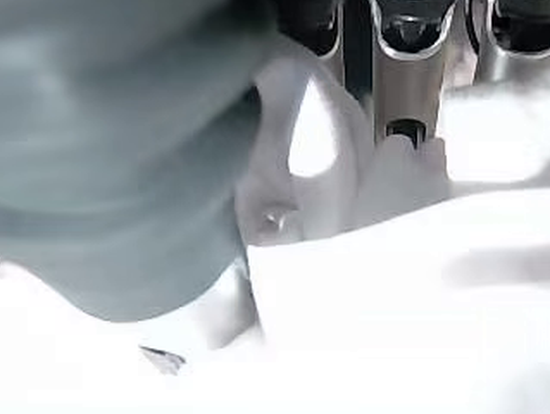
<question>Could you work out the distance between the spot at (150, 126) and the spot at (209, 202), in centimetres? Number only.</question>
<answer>1.8</answer>
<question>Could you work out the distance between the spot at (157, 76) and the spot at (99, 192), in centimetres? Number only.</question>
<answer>1.9</answer>
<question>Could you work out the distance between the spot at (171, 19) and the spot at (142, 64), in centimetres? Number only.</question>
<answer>0.6</answer>
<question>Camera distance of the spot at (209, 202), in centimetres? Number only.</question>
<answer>8.5</answer>
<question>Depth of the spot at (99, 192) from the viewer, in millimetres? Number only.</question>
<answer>77</answer>
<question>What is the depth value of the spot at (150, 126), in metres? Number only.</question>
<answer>0.071</answer>
